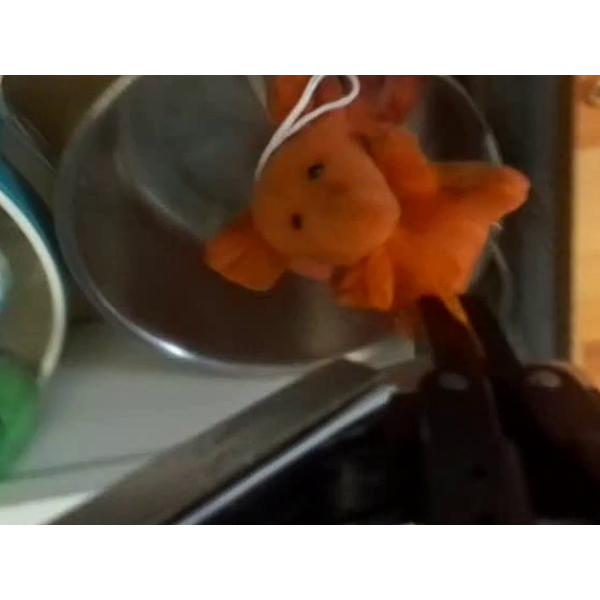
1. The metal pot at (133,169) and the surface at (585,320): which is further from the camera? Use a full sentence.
As for the metal pot at (133,169) and the surface at (585,320), the farther away is the metal pot at (133,169).
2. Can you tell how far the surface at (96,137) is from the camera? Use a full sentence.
The distance between the lens and the surface at (96,137) is 222 millimetres.
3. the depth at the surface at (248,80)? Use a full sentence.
Looking through the camera, the surface at (248,80) is about 239 millimetres away.
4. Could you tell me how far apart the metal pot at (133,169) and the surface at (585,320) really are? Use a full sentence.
distance from the metal pot at (133,169) to the surface at (585,320) is roughly 145 millimetres
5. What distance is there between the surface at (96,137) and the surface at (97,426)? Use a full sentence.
Going straight from the surface at (96,137) to the surface at (97,426) covers 101 millimetres.
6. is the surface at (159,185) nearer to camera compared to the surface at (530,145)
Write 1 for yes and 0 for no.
0
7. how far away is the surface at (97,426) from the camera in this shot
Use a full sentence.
The surface at (97,426) sits 270 millimetres from the camera.
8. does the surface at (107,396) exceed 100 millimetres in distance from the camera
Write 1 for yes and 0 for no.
1
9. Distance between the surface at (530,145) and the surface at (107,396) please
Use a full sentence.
From the surface at (530,145) to the surface at (107,396) it is 165 millimetres.
